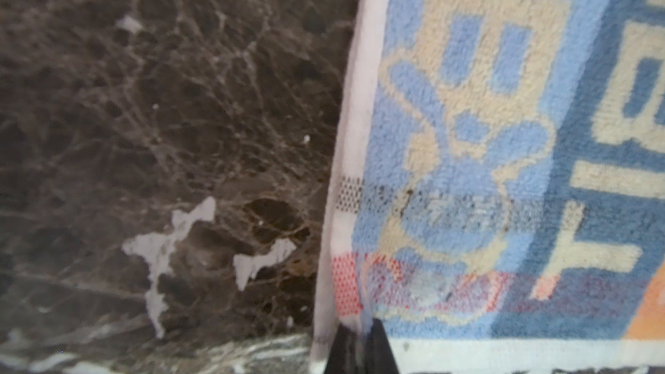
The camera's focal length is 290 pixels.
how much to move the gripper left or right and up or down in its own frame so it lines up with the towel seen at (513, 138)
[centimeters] Aligning the claw with the towel seen at (513, 138) in gripper coordinates takes 4.7 centimeters right and 5.8 centimeters up.
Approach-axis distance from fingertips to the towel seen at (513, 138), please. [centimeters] Still 1.8 centimeters.
